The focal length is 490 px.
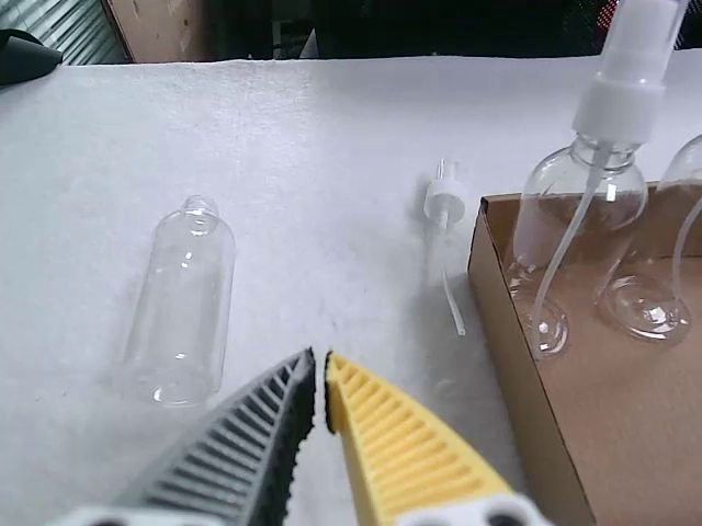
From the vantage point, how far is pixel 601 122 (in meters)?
0.152

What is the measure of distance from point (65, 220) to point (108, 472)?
0.172 metres

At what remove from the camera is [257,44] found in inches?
61.37

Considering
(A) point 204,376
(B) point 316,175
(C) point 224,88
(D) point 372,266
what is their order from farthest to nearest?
(C) point 224,88 > (B) point 316,175 > (D) point 372,266 > (A) point 204,376

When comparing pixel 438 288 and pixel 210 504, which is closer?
pixel 210 504

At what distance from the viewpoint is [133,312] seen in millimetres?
257

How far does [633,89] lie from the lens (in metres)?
0.143

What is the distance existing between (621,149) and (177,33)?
4.007 ft

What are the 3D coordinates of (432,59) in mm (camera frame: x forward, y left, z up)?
(430, -70, 178)

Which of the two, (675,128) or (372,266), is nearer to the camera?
(372,266)

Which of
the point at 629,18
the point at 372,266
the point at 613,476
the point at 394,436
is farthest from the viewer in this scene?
the point at 372,266

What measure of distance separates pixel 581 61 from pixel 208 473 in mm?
444

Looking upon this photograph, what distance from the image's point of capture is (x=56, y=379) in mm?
231

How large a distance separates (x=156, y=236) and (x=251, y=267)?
6.5cm

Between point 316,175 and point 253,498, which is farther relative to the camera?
point 316,175

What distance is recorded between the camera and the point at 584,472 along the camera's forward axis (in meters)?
0.195

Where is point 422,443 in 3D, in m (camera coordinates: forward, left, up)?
(0.099, -0.014, -0.036)

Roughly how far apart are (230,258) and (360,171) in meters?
0.107

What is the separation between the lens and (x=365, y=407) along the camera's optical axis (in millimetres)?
112

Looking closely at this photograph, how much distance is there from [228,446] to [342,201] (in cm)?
22.8

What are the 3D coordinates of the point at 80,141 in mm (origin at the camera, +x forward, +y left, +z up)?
(365, 200, 90)

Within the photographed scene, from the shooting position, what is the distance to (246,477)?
0.288 ft

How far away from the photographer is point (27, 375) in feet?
0.765
